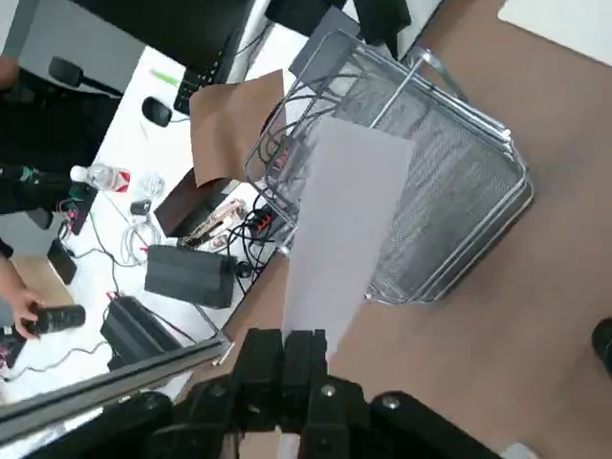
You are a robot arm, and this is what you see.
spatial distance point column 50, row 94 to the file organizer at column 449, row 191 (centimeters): 177
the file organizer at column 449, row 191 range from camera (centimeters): 50
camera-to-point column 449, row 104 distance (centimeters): 47
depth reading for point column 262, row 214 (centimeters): 80
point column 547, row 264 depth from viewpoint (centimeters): 57
